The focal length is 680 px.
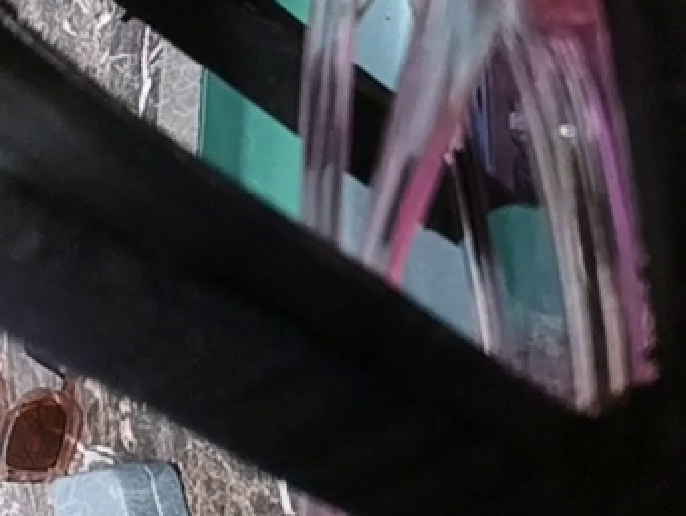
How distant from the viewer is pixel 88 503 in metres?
0.278

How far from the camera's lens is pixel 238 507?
27.0 centimetres

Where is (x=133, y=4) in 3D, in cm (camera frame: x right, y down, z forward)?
(-2.9, -3.3, 8.5)

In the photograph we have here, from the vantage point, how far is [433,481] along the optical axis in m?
0.031

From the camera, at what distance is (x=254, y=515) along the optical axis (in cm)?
26.5

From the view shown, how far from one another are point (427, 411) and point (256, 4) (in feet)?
0.226

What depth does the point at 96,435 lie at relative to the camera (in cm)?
33.3

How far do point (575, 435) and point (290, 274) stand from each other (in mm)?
16

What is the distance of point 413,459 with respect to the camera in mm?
30

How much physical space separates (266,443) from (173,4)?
7.0 cm

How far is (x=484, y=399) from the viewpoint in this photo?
0.102 ft

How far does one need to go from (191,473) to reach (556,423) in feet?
0.922

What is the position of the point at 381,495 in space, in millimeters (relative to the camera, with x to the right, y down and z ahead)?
(2, 11, 31)

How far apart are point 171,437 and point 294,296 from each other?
288 mm

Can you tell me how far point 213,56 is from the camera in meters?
0.087

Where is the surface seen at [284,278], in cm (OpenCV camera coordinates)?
(-0.3, 0.1, 3.0)

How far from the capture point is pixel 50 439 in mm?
336
